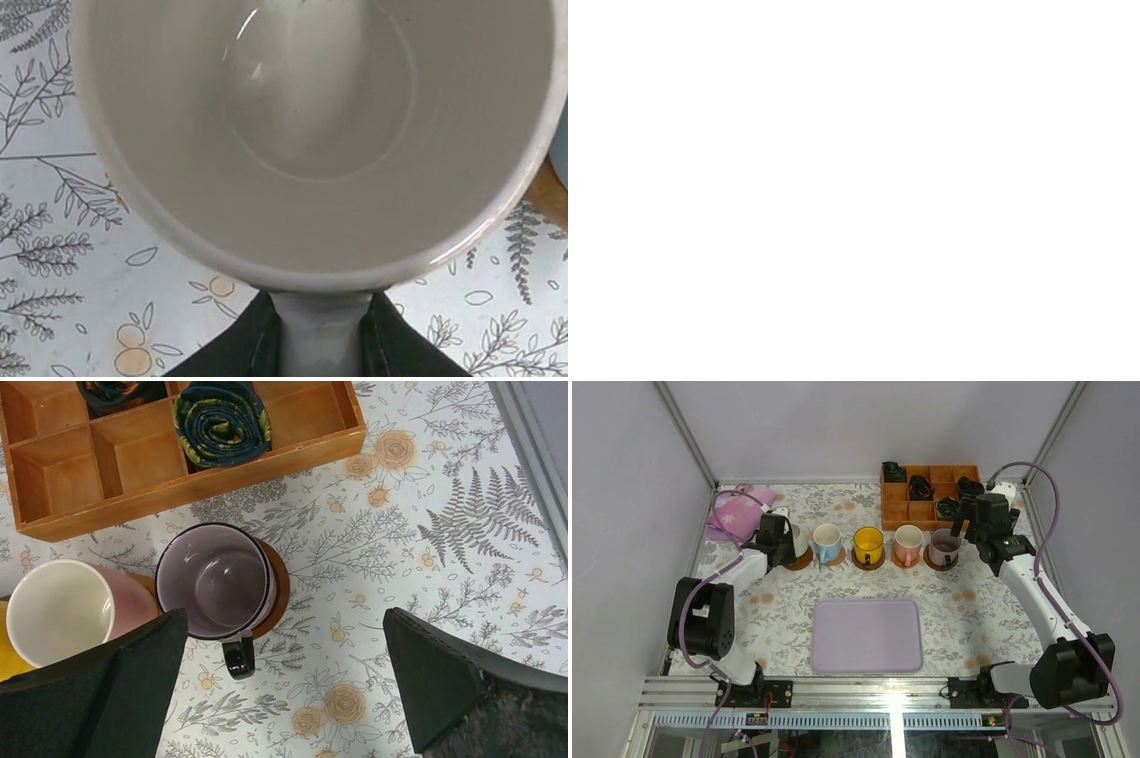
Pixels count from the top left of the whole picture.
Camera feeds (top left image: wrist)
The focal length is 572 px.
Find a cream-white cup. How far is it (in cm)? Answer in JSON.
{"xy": [318, 61], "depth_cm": 14.1}
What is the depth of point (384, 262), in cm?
10.2
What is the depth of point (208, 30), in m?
0.127
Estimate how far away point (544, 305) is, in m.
0.216
